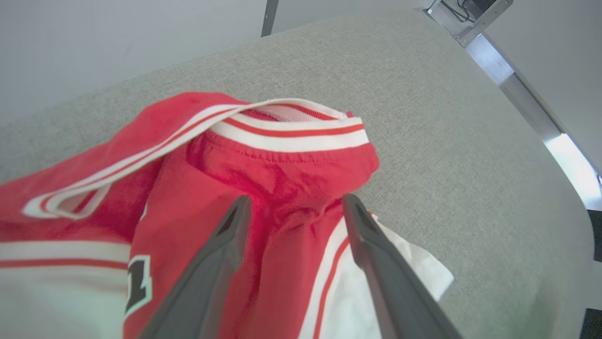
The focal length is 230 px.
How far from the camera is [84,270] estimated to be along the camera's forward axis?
0.098m

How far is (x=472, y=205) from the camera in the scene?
242mm

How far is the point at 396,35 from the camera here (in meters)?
0.327

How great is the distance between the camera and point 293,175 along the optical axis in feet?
0.379

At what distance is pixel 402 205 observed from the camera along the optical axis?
201mm

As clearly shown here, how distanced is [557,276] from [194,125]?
0.435 m

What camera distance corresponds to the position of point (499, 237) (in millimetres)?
244

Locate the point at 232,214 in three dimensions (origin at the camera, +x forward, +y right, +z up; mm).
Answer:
(90, -27, -14)

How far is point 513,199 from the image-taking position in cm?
28.5

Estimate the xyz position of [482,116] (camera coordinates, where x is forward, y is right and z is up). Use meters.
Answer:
(0.330, 0.264, 0.091)

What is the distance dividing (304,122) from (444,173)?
193 millimetres

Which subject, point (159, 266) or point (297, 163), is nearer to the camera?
point (159, 266)

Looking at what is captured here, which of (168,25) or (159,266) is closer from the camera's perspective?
(159,266)

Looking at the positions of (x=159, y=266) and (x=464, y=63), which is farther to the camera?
(x=464, y=63)

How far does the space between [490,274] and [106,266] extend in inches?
11.94

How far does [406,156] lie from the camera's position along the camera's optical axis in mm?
226

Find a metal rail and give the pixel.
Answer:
[499, 66]

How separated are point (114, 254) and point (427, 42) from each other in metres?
0.456
